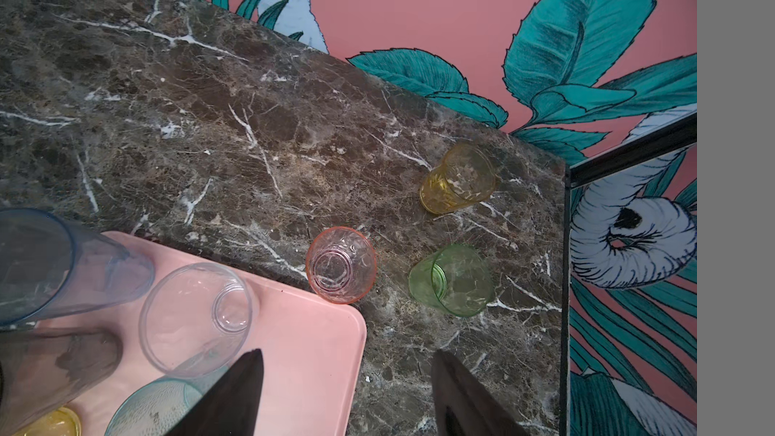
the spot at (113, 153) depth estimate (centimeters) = 34.7
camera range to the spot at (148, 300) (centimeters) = 19.4
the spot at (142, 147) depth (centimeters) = 35.7
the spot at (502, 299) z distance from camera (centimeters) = 41.2
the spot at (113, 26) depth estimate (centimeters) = 39.1
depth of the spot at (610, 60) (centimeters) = 36.0
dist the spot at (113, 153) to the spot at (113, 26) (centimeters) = 21.1
